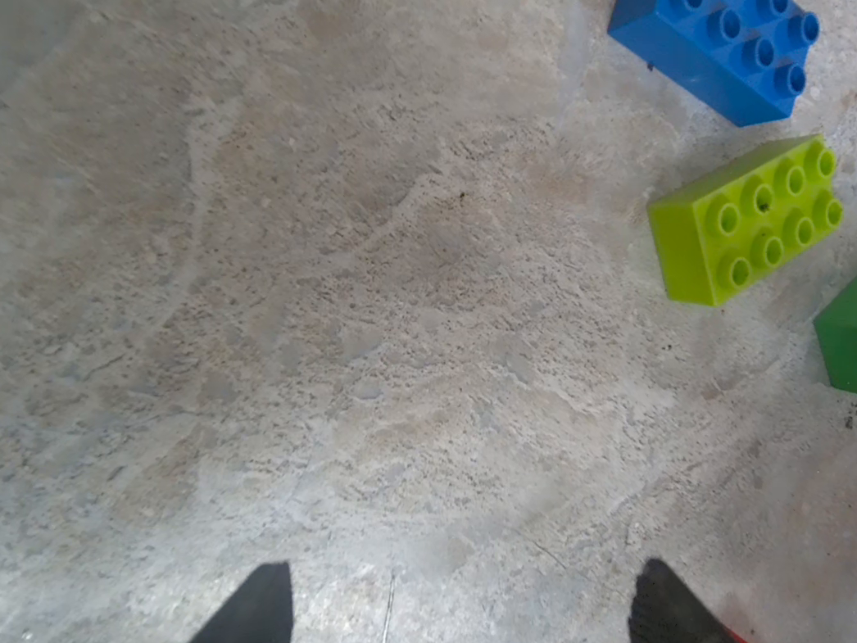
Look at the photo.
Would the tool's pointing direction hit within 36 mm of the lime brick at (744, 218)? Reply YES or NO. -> NO.
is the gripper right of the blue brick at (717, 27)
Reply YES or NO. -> NO.
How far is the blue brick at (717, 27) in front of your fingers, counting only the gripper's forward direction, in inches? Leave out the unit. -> 4.0
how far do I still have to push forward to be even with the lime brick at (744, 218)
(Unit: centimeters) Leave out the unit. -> 9.1
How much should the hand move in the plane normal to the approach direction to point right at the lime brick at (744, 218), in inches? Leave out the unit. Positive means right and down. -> 3.3, -1.0
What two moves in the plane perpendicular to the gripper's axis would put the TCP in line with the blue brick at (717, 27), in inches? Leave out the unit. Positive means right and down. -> 2.8, -2.9
